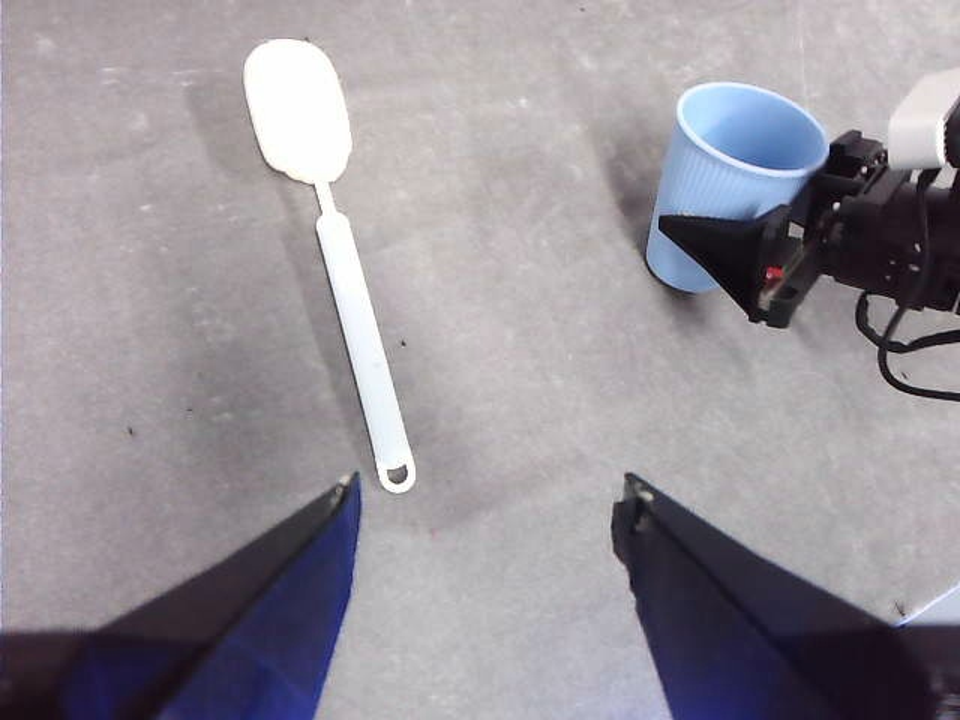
Would turning the camera left swing it toward or away from the cup?
away from
Which side of the image is free of the cup, right or left?
left
